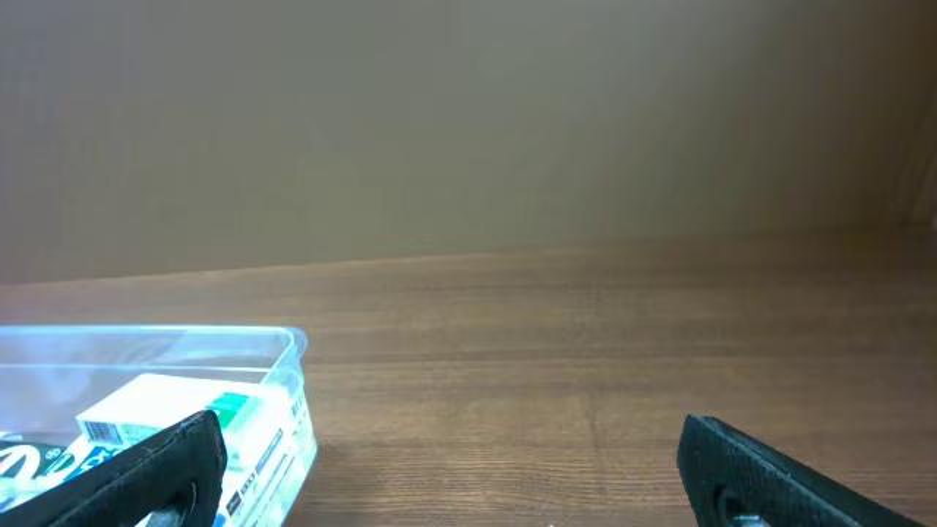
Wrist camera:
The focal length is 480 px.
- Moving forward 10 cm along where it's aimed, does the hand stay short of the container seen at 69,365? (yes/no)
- Yes
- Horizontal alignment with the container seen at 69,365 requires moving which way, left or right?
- Left
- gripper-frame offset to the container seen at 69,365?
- 28.7 cm to the left, 13.8 cm down, 20.4 cm forward
